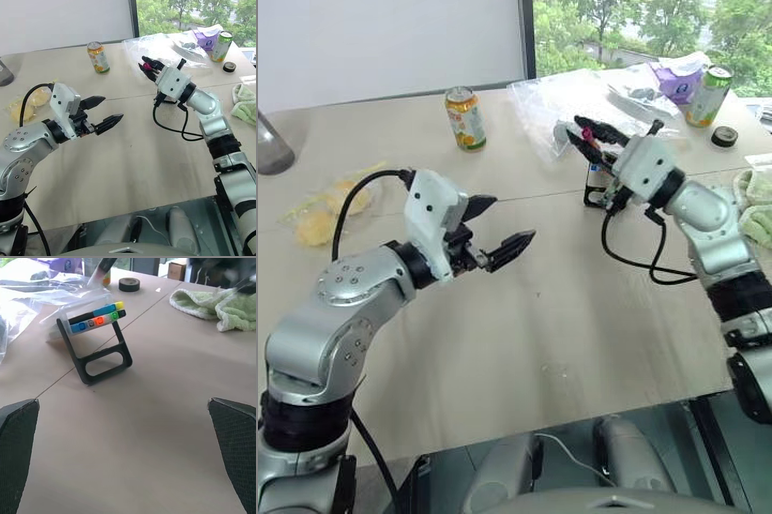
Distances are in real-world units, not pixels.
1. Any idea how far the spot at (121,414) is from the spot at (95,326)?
About 4.9 in.
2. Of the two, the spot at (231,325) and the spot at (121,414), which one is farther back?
The spot at (231,325).
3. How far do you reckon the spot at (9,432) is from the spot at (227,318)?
About 18.3 in.
